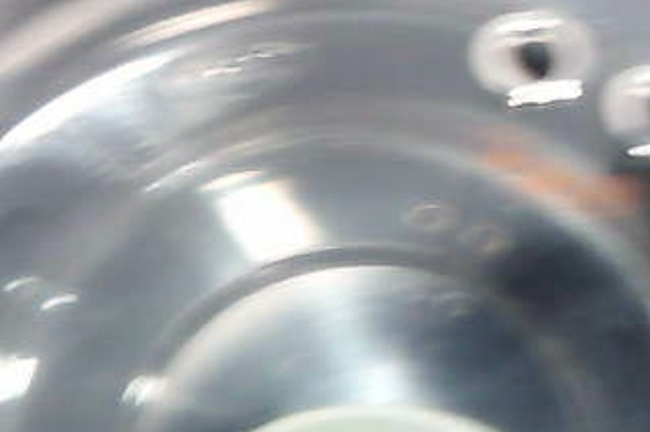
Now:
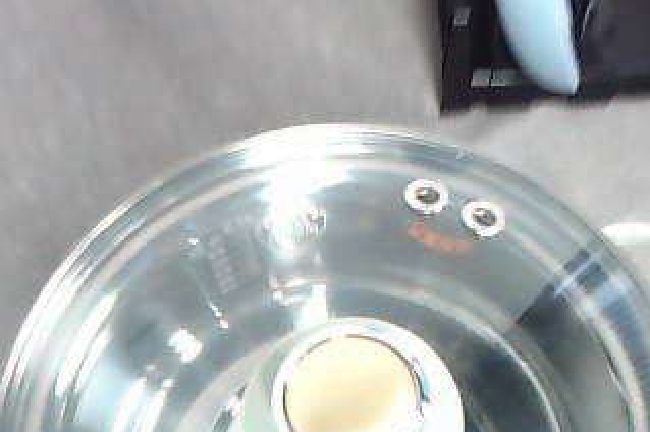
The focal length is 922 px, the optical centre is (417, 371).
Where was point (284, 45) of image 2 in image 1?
out of view
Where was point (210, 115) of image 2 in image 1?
out of view
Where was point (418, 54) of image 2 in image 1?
out of view
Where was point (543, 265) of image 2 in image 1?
out of view
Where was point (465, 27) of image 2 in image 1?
out of view
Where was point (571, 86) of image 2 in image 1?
out of view
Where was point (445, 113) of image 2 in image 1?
out of view
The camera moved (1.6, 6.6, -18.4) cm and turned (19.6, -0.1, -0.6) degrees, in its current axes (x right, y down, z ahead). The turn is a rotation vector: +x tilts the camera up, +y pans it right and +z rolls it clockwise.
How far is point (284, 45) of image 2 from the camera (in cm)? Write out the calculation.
Match in image 1: out of view, so can't triangulate
Depth ~ 53.0 cm
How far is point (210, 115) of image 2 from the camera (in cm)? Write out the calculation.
Match in image 1: out of view, so can't triangulate
Depth ~ 51.5 cm
